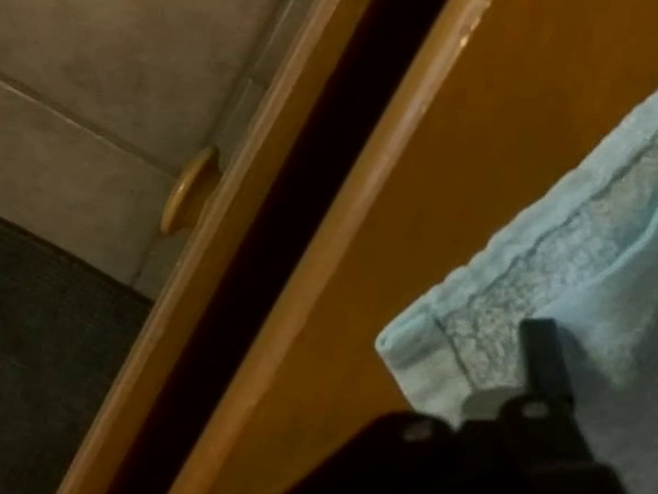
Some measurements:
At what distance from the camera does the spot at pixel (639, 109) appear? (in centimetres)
16.3 centimetres
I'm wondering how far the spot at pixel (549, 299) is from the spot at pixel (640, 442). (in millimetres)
42 millimetres
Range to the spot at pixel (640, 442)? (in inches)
7.0 inches
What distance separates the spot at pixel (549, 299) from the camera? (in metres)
0.173 metres
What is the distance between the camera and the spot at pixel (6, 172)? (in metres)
1.142 metres
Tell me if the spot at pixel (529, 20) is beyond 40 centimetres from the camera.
No
